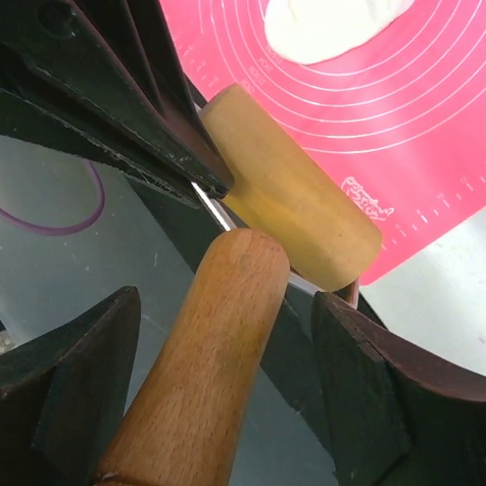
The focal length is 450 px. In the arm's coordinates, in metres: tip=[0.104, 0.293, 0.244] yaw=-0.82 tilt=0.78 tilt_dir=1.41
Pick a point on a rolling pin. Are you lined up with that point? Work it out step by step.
Rolling pin: pixel (173, 445)
Where the gripper would land, going straight down: (225, 294)
Error right in the image ≈ 0.022 m, after correcting for the viewing angle (in raw pixels, the point is left of the landing spot)
Error up in the image ≈ -0.009 m
Image right, in the arm's axes = (cos(yaw), sin(yaw)) = (cos(-0.82), sin(-0.82)) = (0.682, -0.731)
Image up, in the arm's axes = (-sin(yaw), cos(yaw)) = (0.731, 0.682)
Move = error right * image right + error up * image up = 0.022 * (0.682, -0.731) + (-0.009) * (0.731, 0.682) = (0.008, -0.022) m
Goal = tip + move = (0.104, 0.293) + (0.008, -0.022) = (0.112, 0.271) m
Distance to move = sqrt(0.008^2 + (-0.022)^2) = 0.023 m
Lined up (within 0.02 m)? 0.023 >= 0.02, so no
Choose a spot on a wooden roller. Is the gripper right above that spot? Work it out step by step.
Wooden roller: pixel (284, 197)
Where the gripper would land, going straight down: (225, 294)
Error right in the image ≈ 0.002 m
Error up in the image ≈ 0.027 m
Image right, in the arm's axes = (cos(yaw), sin(yaw)) = (cos(-0.82), sin(-0.82)) = (0.682, -0.731)
Image up, in the arm's axes = (-sin(yaw), cos(yaw)) = (0.731, 0.682)
Move = error right * image right + error up * image up = 0.002 * (0.682, -0.731) + 0.027 * (0.731, 0.682) = (0.021, 0.017) m
Goal = tip + move = (0.104, 0.293) + (0.021, 0.017) = (0.125, 0.310) m
Distance to move = sqrt(0.021^2 + 0.017^2) = 0.027 m
Lined up (within 0.02 m)? 0.027 >= 0.02, so no
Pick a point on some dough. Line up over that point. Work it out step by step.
Dough: pixel (318, 26)
Where the gripper would land, going straight down: (225, 294)
Error right in the image ≈ -0.063 m, after correcting for the viewing angle (in raw pixels, the point is right of the landing spot)
Error up in the image ≈ 0.124 m
Image right, in the arm's axes = (cos(yaw), sin(yaw)) = (cos(-0.82), sin(-0.82)) = (0.682, -0.731)
Image up, in the arm's axes = (-sin(yaw), cos(yaw)) = (0.731, 0.682)
Move = error right * image right + error up * image up = -0.063 * (0.682, -0.731) + 0.124 * (0.731, 0.682) = (0.048, 0.131) m
Goal = tip + move = (0.104, 0.293) + (0.048, 0.131) = (0.152, 0.424) m
Distance to move = sqrt(0.048^2 + 0.131^2) = 0.140 m
Lined up to begin with (within 0.02 m)? 0.140 >= 0.02, so no
